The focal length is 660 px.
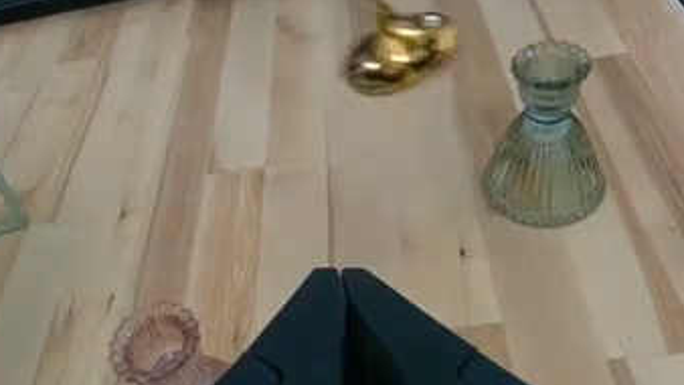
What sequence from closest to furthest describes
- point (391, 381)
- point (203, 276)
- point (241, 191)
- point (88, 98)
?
point (391, 381), point (203, 276), point (241, 191), point (88, 98)

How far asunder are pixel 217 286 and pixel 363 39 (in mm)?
274

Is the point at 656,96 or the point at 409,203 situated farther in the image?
the point at 656,96

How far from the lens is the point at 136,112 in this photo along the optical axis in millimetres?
566

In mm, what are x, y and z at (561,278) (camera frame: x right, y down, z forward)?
(123, 48, 381)

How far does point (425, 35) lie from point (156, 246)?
0.290 metres

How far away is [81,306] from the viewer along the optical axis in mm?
416

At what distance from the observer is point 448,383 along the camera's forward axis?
2.68 inches

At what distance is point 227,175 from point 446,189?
0.528 feet

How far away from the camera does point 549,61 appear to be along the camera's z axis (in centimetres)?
36.4

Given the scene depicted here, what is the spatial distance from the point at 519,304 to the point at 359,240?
105mm

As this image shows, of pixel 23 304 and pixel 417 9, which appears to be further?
pixel 417 9

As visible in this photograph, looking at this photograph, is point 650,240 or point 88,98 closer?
point 650,240

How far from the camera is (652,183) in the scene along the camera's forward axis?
41.9cm

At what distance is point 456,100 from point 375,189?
108 mm

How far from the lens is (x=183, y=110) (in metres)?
0.555

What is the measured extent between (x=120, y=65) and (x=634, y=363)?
1.666 ft

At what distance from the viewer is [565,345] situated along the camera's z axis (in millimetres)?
351

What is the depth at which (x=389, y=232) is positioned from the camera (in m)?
0.424

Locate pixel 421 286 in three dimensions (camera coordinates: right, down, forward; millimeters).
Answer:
(46, 55, 391)

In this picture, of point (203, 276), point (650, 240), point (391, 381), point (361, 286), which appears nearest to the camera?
point (391, 381)

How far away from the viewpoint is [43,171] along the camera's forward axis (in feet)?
1.728

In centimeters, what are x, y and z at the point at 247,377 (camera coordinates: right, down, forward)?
(-1.0, 1.9, 6.8)
